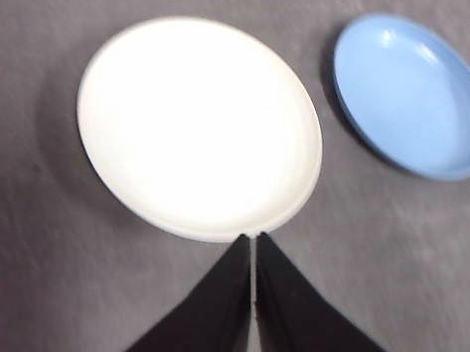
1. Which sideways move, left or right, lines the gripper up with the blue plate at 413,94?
right
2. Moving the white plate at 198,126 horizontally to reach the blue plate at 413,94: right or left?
right
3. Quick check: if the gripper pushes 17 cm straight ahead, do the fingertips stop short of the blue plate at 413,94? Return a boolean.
true
